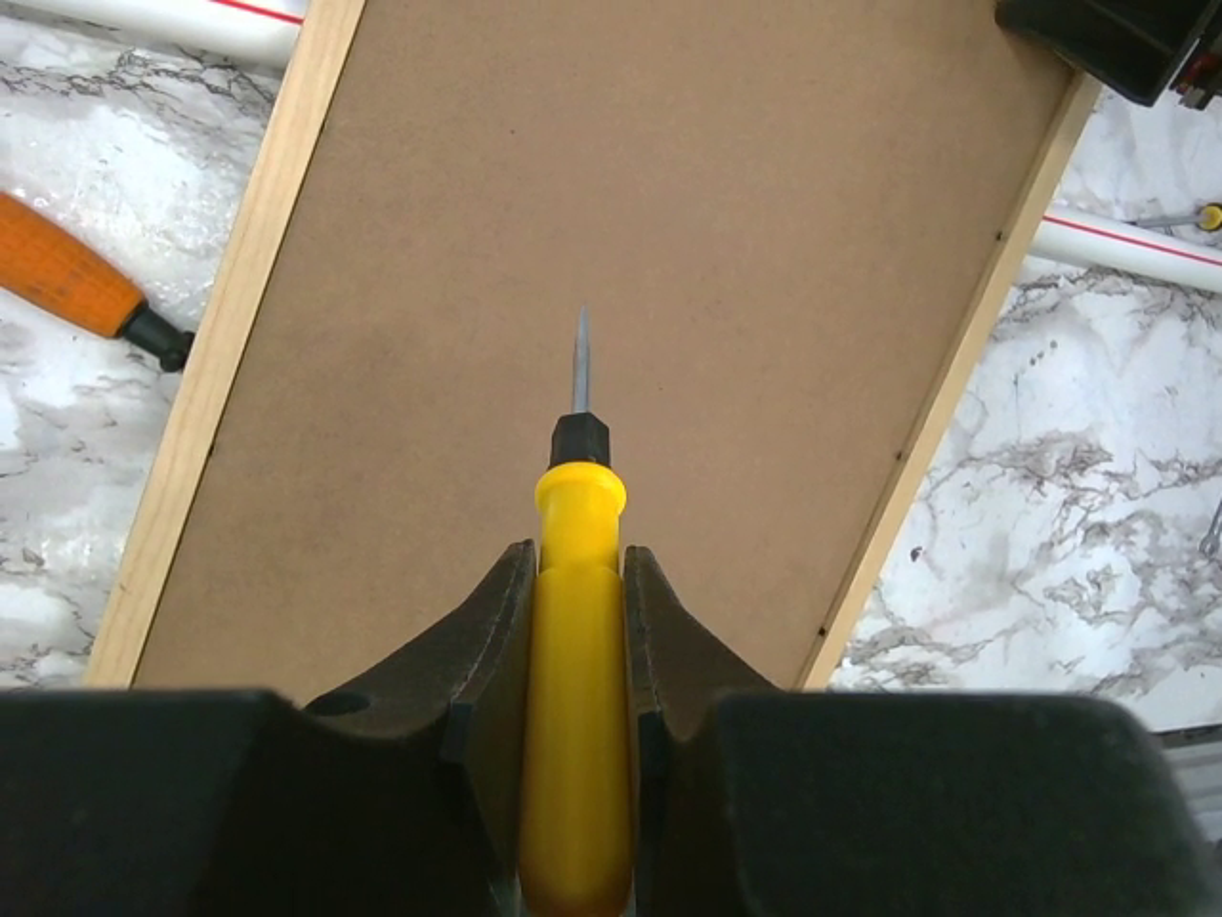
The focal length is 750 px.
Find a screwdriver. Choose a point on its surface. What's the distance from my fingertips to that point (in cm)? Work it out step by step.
Where the fingertips would meet: pixel (583, 563), depth ≈ 14.9 cm
Screwdriver: pixel (48, 268), depth ≈ 24.6 cm
Ahead = object depth - fingertip depth = 24.6 - 14.9 = 9.7 cm
Right of the fingertips ≈ -18.2 cm
Down from the fingertips ≈ -8.5 cm
Distance = sqrt(ahead^2 + right^2 + down^2) = sqrt(9.7^2 + (-18.2)^2 + (-8.5)^2) = 22.3 cm
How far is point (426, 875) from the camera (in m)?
0.061
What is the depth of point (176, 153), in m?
0.271
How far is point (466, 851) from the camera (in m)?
0.066
